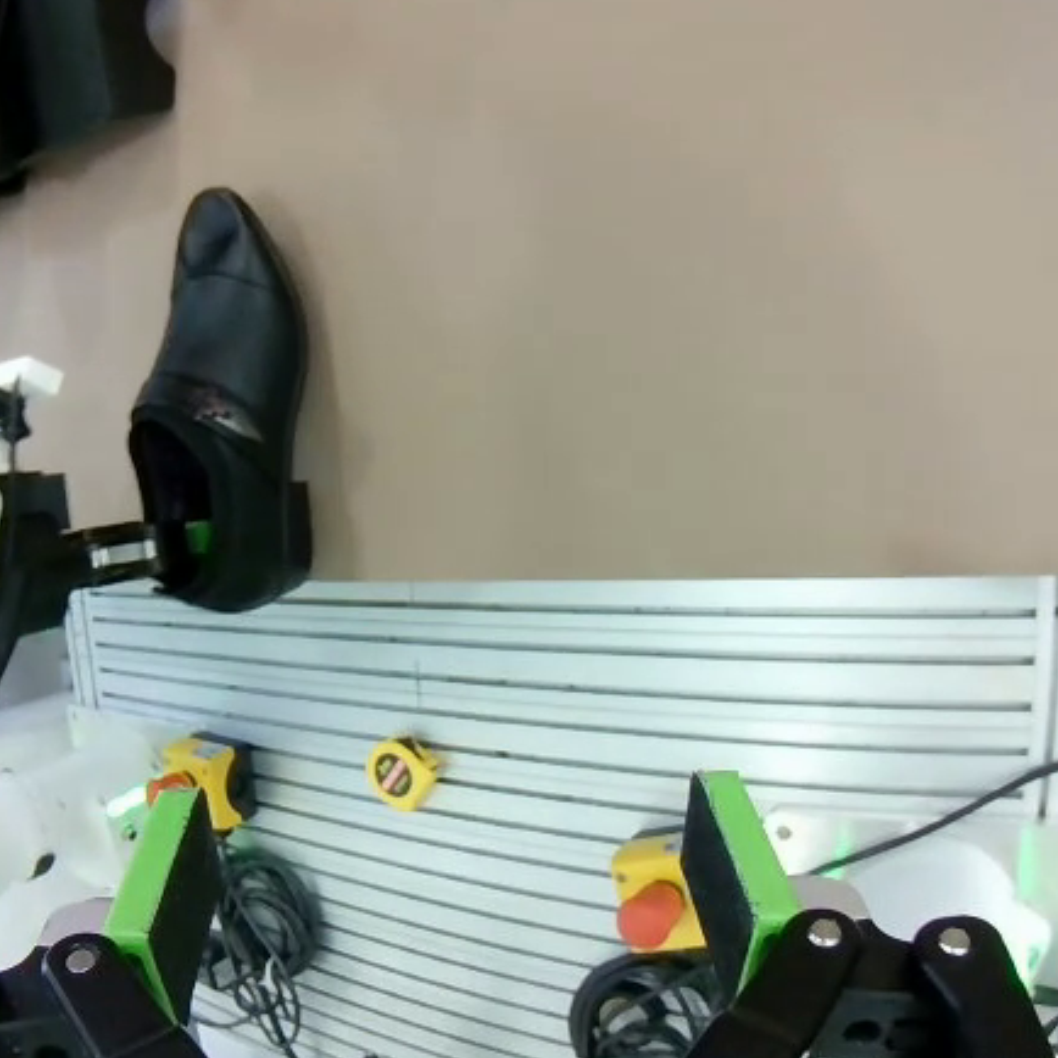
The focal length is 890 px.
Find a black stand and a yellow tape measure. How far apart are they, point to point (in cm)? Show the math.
Black stand: at (108, 18), depth ≈ 55.2 cm
Yellow tape measure: at (401, 776), depth ≈ 73.6 cm
Gap in the image plane ≈ 63.0 cm
Depth gap = 73.6 − 55.2 = 18.4 cm
Total distance = √(gap in the image plane² + depth gap²) = √(63.0² + 18.4²) = 65.6 cm
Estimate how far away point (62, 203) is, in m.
0.710
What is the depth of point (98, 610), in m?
0.981
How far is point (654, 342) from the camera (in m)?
0.446
